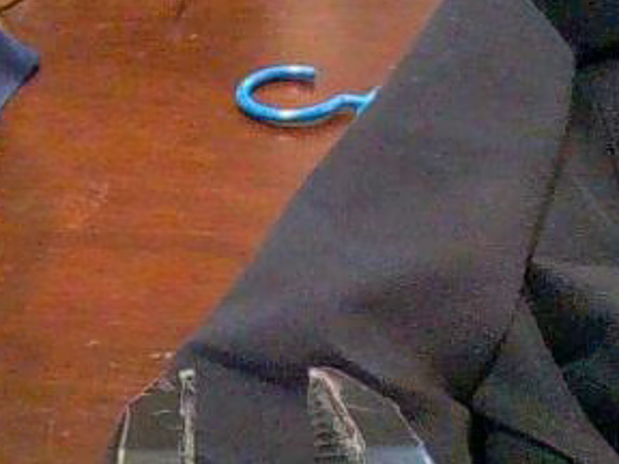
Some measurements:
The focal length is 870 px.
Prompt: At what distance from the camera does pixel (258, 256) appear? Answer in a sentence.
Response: From the viewpoint of this photo, pixel (258, 256) is 0.259 m away.

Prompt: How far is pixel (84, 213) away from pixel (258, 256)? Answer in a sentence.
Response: The 3D distance between pixel (84, 213) and pixel (258, 256) comes to 0.133 m.

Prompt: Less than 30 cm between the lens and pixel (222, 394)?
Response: yes

